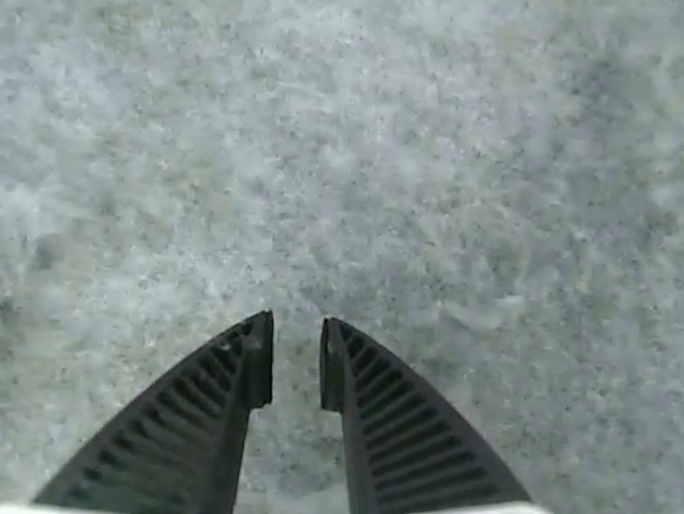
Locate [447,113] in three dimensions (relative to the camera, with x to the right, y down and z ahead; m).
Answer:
(0.025, -0.034, 0.141)

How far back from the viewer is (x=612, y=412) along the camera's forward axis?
138 mm

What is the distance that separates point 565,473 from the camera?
0.137m

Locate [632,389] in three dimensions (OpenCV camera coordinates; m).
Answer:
(0.067, 0.030, 0.138)

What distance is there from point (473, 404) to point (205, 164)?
0.083m

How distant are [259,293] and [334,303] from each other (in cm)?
1.7

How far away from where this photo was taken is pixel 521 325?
139mm

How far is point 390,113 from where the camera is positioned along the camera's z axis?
0.462ft

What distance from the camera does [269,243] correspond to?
138 mm

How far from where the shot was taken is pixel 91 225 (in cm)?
13.7

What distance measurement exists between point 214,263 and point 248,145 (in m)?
0.029

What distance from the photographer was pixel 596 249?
14.0cm

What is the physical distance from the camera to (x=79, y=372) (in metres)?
0.134

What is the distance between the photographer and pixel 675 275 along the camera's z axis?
0.141 meters

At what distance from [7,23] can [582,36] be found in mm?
138

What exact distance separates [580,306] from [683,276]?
25mm

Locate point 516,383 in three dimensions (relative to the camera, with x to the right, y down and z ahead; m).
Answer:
(0.040, 0.029, 0.138)

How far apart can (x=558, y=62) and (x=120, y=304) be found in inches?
4.67
